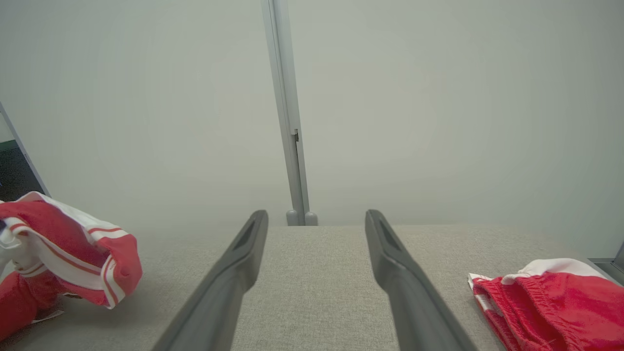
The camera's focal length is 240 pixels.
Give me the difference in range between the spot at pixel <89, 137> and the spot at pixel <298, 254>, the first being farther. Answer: I'd say 42.3 cm.
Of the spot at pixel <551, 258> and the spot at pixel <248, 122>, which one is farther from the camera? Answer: My answer is the spot at pixel <248, 122>.
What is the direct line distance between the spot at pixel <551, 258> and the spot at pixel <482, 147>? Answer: They're about 36.8 cm apart.
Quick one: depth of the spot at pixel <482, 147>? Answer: Maybe 61.6 cm.
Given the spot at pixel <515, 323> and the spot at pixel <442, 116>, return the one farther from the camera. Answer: The spot at pixel <442, 116>, I'd say.
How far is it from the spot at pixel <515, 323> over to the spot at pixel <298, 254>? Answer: Somewhere around 26.7 cm.
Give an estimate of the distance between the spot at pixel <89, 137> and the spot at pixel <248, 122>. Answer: roughly 58.5 cm
